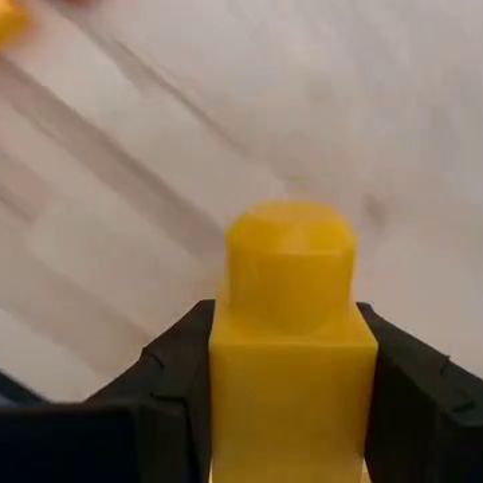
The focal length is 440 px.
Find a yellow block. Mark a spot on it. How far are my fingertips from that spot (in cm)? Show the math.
Where the fingertips would meet: at (289, 317), depth ≈ 10.9 cm
Yellow block: at (291, 340), depth ≈ 8.1 cm
Ahead = object depth − fingertip depth = 8.1 − 10.9 = -2.8 cm
Right of the fingertips ≈ -0.2 cm
Down from the fingertips ≈ 0.0 cm
Distance = √(ahead² + right² + down²) = √((-2.8)² + (-0.2)² + 0.0²) = 2.8 cm
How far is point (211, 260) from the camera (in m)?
0.290
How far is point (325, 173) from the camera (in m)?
0.274
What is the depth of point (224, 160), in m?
0.268
